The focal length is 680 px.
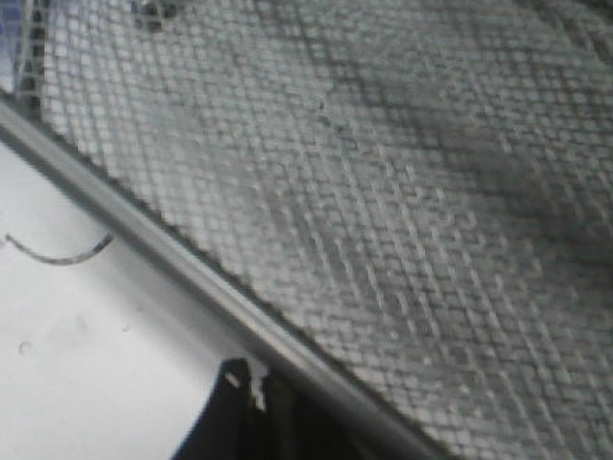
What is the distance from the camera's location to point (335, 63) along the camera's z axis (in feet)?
0.738

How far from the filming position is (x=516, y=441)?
0.629 feet

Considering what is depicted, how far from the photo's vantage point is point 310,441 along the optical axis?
8.5 cm

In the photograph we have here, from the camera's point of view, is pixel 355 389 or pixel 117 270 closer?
pixel 355 389

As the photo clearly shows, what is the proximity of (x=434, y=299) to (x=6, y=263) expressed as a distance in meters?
0.126

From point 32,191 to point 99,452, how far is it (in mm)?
80

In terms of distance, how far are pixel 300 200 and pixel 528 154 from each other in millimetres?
72

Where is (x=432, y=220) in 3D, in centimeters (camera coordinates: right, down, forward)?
(3.8, -0.3, 20.9)

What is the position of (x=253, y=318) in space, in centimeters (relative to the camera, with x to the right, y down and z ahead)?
(-0.8, 1.4, 10.4)

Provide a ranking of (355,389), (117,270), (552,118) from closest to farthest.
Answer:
(355,389) < (117,270) < (552,118)

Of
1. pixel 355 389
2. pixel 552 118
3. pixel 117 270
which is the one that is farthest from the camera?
pixel 552 118

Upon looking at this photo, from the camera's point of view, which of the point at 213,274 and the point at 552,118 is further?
the point at 552,118

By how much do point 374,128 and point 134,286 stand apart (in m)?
0.089

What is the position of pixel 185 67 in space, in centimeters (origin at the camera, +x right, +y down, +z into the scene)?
(-4.0, -5.4, 22.3)

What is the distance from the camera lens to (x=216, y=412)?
0.093 m

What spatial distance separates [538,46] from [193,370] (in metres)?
0.151

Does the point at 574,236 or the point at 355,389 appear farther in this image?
the point at 574,236

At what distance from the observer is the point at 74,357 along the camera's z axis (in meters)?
0.190

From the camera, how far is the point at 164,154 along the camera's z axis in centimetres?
21.2

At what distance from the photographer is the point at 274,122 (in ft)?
0.715

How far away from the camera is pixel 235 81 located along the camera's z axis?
22.2 centimetres

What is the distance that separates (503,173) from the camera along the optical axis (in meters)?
0.215

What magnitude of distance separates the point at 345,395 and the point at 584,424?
119mm
